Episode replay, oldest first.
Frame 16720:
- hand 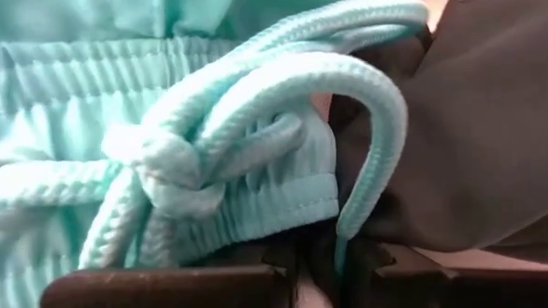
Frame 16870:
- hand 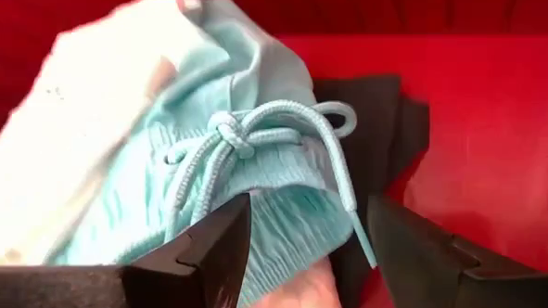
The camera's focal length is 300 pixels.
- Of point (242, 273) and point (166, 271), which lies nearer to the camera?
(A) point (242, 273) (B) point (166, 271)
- (B)
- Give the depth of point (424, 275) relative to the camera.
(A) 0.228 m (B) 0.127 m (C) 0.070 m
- (C)
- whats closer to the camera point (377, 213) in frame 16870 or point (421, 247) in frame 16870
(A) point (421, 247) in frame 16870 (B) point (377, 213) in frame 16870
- (A)
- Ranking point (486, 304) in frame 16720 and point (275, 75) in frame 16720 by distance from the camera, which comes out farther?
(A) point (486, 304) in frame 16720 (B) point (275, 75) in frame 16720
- (B)
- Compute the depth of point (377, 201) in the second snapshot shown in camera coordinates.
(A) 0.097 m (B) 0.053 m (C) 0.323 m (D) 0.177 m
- (A)
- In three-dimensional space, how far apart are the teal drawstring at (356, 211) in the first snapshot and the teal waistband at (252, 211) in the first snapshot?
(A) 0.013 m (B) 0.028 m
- (B)
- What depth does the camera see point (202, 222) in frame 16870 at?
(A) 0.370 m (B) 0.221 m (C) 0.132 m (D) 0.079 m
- (D)
